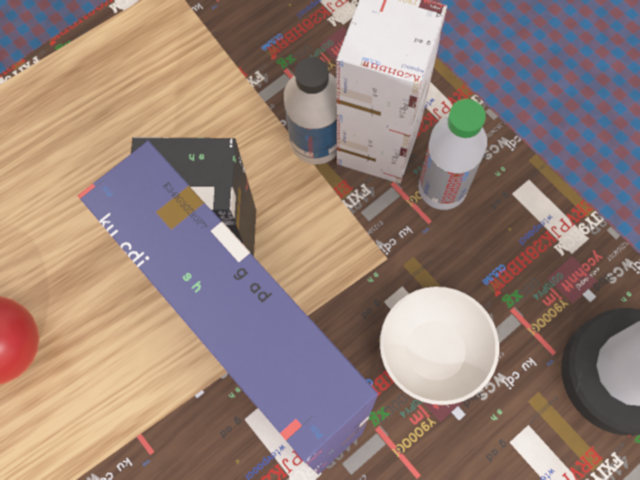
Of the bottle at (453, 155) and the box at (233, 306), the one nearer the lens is the box.
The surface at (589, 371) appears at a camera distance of 696 millimetres.
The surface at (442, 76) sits 832 millimetres from the camera.
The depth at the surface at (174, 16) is 862 millimetres.
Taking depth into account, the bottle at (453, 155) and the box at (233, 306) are 307 millimetres apart.
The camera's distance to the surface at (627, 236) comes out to 1412 millimetres.
